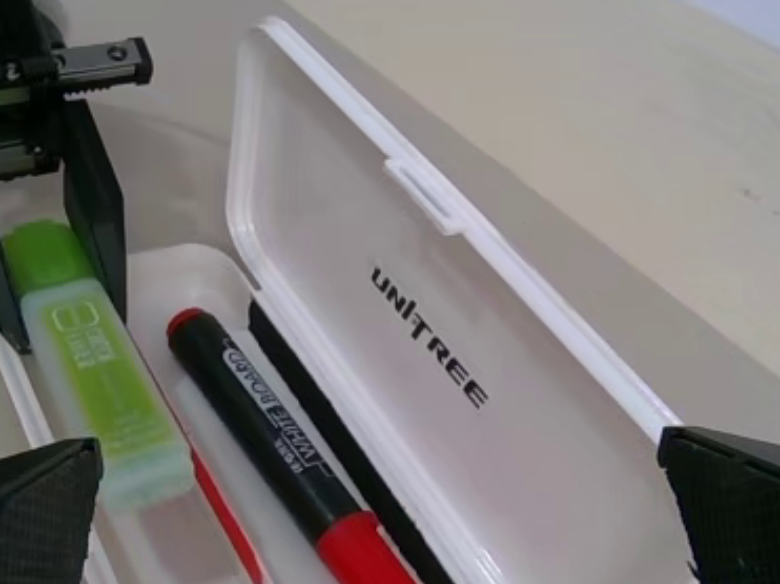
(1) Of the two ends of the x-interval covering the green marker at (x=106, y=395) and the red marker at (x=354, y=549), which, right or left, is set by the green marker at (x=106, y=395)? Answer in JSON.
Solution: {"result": "left"}
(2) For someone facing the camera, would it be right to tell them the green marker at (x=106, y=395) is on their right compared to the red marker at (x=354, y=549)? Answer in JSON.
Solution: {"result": "yes"}
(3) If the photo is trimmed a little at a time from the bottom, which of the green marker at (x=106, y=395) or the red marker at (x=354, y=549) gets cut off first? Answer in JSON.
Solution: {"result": "the red marker"}
